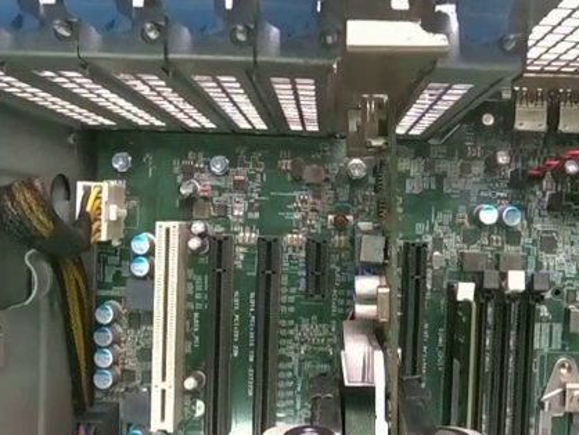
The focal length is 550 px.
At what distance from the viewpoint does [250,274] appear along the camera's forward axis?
9.18 inches

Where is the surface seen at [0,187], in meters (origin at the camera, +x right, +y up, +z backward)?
(-0.089, 0.009, -0.176)

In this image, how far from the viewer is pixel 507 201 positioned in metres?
0.227

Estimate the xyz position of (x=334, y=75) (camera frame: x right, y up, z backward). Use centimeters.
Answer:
(1.1, 3.5, -13.6)

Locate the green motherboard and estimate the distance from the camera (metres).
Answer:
(305, 186), 0.233 metres

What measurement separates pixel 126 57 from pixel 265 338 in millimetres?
138

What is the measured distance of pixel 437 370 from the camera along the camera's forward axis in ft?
0.746

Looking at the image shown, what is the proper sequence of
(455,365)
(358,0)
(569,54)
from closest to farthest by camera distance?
1. (358,0)
2. (569,54)
3. (455,365)

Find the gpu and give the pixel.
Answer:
(363, 367)

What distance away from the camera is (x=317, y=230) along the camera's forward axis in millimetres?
232

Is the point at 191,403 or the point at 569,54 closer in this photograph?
the point at 569,54

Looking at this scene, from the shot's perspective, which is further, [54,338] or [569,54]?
[54,338]

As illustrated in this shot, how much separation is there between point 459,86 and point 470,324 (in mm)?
98

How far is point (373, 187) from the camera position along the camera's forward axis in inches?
9.11

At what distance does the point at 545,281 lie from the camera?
8.10 inches

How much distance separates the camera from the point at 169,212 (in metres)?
0.236

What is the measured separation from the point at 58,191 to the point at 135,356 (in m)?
0.075

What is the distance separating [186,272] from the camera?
23.2 cm

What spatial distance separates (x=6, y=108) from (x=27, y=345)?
0.083 meters
